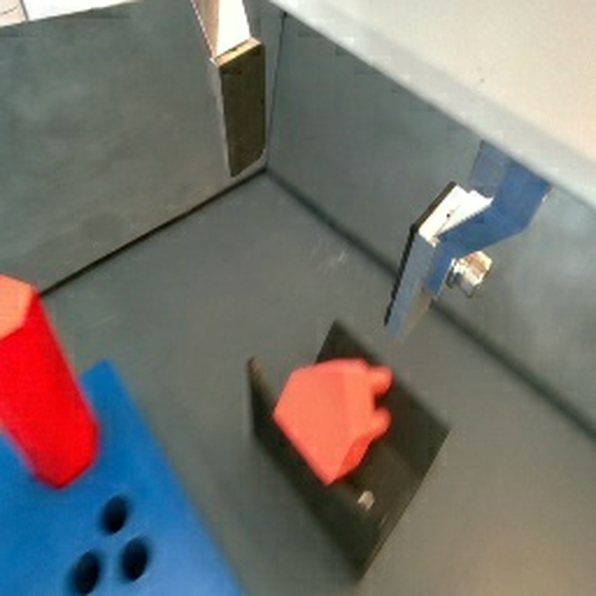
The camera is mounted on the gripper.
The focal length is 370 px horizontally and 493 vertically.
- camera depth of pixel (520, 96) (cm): 6.1
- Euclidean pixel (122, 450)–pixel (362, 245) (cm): 31.9
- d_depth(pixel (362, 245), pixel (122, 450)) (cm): 20.7
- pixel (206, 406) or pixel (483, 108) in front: pixel (483, 108)
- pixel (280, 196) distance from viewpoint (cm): 52.2
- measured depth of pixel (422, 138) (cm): 43.3
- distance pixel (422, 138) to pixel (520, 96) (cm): 40.8
